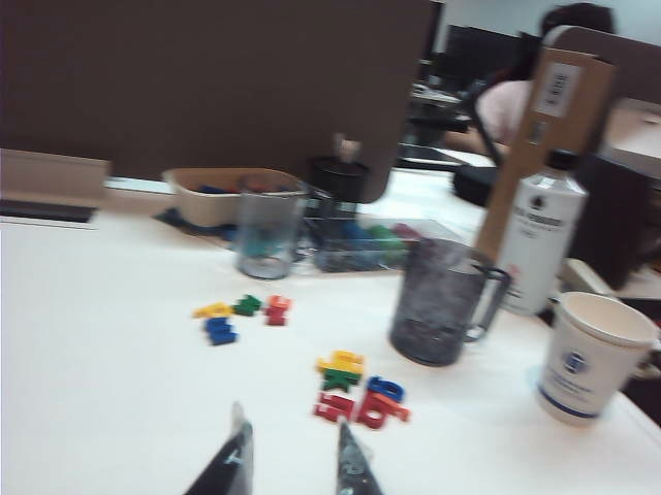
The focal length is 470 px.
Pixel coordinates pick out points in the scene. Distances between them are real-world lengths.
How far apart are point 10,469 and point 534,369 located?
1.382 ft

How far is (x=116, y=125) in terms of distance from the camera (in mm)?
648

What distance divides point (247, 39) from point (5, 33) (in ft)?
0.97

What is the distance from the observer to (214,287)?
488mm

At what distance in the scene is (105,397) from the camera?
328 mm

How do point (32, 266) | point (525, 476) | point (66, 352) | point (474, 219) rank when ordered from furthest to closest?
point (474, 219) → point (32, 266) → point (66, 352) → point (525, 476)

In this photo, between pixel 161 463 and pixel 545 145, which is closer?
pixel 161 463

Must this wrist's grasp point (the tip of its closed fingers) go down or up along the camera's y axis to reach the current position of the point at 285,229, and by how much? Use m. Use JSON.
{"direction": "up", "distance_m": 0.055}

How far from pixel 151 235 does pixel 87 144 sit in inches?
7.60

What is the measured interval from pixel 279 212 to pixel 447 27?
398.7 centimetres

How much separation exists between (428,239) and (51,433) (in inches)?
13.10

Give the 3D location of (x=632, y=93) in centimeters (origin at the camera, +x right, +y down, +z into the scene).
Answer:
(46.8, -24.2, 74.5)

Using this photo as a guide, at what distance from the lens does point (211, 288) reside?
1.592 ft

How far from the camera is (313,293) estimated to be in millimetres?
514

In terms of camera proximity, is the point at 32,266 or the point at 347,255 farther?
the point at 347,255

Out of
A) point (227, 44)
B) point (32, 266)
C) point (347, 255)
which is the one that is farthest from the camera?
point (227, 44)

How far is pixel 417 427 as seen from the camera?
1.166ft

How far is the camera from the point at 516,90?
146.1cm

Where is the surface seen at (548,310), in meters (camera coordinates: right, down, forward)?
(0.254, 0.078, 0.565)

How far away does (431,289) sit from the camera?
0.41 m

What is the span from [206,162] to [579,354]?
541 millimetres

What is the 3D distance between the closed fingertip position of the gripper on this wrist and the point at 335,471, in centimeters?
23.6

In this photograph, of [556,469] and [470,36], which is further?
[470,36]

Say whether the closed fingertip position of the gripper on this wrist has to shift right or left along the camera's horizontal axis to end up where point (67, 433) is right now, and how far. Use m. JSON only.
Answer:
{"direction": "left", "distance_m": 0.160}

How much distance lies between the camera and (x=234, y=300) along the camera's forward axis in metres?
0.47

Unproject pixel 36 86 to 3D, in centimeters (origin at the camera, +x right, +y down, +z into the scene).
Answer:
(-38.9, -20.8, 61.0)

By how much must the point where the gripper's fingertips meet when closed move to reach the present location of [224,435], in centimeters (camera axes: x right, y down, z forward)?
(-6.6, 9.0, 22.0)
